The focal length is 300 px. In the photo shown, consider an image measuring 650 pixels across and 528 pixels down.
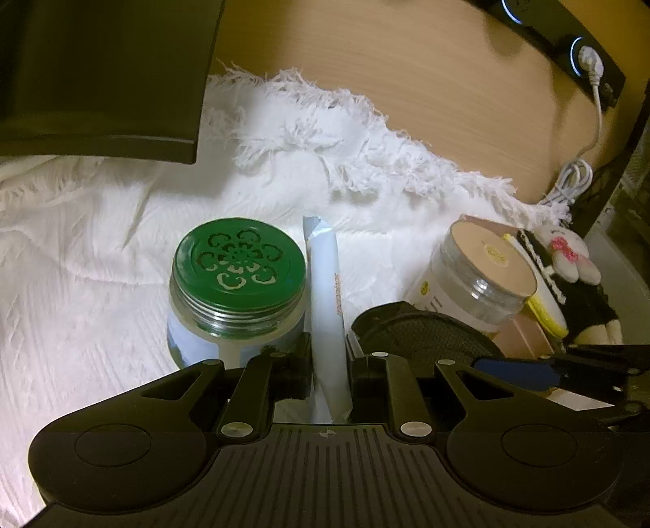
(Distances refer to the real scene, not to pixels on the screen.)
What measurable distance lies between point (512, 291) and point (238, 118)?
0.859ft

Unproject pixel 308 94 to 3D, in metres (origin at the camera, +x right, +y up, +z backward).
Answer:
(-0.019, 0.173, -0.261)

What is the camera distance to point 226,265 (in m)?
0.14

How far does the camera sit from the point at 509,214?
0.38 metres

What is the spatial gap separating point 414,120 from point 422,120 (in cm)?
1.0

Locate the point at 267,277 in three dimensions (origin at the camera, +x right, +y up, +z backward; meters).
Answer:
(-0.029, -0.002, -0.143)

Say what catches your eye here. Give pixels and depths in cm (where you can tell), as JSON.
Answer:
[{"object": "long white soft pack", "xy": [325, 305], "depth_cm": 13.8}, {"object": "dark box", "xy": [101, 68]}, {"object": "white cable", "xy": [569, 182]}, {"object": "white fringed cloth", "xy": [101, 243], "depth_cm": 21.2}, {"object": "green-lidded jar", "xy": [238, 267], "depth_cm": 14.1}, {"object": "pouch", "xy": [422, 332]}]

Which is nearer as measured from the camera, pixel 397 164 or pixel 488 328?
pixel 488 328

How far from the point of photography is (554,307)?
0.21m

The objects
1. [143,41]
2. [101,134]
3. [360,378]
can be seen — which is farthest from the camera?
[101,134]

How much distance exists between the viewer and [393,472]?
1.86 inches

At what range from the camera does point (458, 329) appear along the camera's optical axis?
0.16 meters

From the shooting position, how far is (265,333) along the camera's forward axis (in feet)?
0.45

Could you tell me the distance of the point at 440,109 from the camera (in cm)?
31.0

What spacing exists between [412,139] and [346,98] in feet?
0.35

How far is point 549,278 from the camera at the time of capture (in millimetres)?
236

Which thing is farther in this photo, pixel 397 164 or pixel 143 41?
pixel 397 164

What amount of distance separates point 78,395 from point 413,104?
41.0cm
